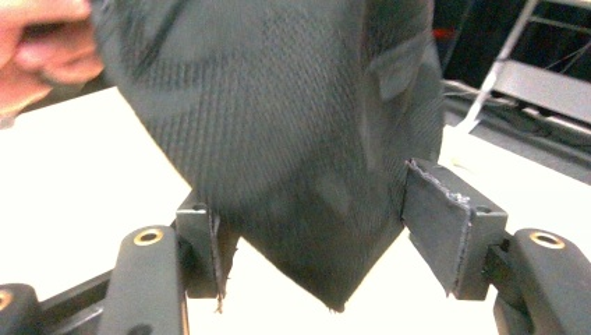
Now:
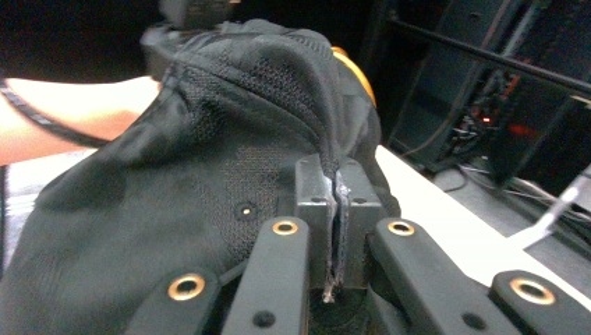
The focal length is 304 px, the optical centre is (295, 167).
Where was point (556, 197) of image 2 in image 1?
[478, 89]
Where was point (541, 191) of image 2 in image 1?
[465, 88]
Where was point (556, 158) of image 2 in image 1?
[474, 52]
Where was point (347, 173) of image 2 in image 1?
moved
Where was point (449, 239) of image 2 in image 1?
hidden
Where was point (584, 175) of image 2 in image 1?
[498, 60]
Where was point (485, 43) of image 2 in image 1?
out of view
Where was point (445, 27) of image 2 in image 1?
out of view
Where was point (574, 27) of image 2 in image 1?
out of view
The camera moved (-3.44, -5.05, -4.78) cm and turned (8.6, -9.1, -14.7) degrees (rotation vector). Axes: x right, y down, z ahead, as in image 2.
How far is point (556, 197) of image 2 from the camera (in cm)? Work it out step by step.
Same point in image 1: (478, 89)
Lens distortion: small
Corrected for the turn = (478, 89) rotated by (-8.6, 9.1, 14.7) degrees = (557, 189)
Shift in y = 189 - 197 = -8 px, too small to triangulate
Depth ≈ 181.6 cm
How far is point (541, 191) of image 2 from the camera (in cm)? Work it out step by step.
Same point in image 1: (465, 88)
Lens distortion: small
Corrected for the turn = (465, 88) rotated by (-8.6, 9.1, 14.7) degrees = (542, 185)
Shift in y = 185 - 191 = -6 px, too small to triangulate
Depth ≈ 186.8 cm
